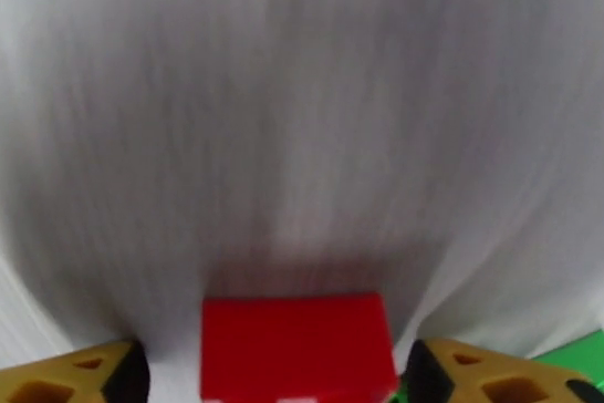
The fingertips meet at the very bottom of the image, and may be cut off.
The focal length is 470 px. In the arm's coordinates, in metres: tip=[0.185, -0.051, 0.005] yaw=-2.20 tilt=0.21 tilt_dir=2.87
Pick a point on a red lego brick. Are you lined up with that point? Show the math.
Red lego brick: at (294, 349)
Where the gripper would land: (271, 376)
Error right in the image ≈ 0.002 m
Error up in the image ≈ 0.028 m
Image right, in the arm's axes = (cos(yaw), sin(yaw)) = (cos(-2.20), sin(-2.20)) = (-0.589, -0.808)
Image up, in the arm's axes = (-sin(yaw), cos(yaw)) = (0.808, -0.589)
Move = error right × image right + error up × image up = 0.002 × (-0.589, -0.808) + 0.028 × (0.808, -0.589) = (0.021, -0.018) m
New position = tip + move = (0.185, -0.051) + (0.021, -0.018) = (0.206, -0.069) m
Length of the move = √(0.021² + (-0.018)²) = 0.028 m
Lined up (within 0.02 m)? 0.028 ≥ 0.02, so no
